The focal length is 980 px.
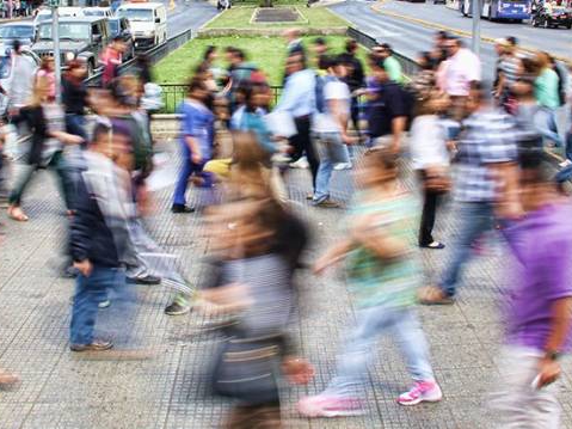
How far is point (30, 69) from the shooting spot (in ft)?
42.2

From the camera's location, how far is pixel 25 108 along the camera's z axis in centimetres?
1090

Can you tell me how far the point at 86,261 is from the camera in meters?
6.75

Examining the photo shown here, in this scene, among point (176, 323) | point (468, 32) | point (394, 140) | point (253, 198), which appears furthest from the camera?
point (468, 32)

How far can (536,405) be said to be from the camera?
5033 millimetres

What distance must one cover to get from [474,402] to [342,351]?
1.22 meters

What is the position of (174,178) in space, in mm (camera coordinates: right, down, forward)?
(-1396, -450, 12346)

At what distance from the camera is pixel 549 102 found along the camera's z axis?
1264 cm

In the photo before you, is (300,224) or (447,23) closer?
(300,224)

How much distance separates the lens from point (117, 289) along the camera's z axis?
23.6 feet

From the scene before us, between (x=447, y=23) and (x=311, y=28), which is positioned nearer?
(x=311, y=28)

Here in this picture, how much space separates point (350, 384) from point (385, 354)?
122 centimetres

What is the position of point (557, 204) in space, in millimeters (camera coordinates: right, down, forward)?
(1384, -49, 5034)

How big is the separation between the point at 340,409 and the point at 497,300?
2.76 m

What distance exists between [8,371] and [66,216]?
14.5 feet

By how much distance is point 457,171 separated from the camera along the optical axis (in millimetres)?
9017

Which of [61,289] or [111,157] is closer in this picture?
[111,157]

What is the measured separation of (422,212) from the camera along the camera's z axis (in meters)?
10.2

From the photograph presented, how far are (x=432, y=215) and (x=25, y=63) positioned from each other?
616 centimetres

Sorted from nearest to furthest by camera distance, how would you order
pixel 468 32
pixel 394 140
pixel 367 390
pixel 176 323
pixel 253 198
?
pixel 253 198 → pixel 367 390 → pixel 176 323 → pixel 394 140 → pixel 468 32

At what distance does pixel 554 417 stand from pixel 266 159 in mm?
2000

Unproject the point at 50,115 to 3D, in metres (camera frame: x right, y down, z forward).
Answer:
(-2.55, -1.07, 10.61)

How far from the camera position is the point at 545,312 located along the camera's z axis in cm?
490
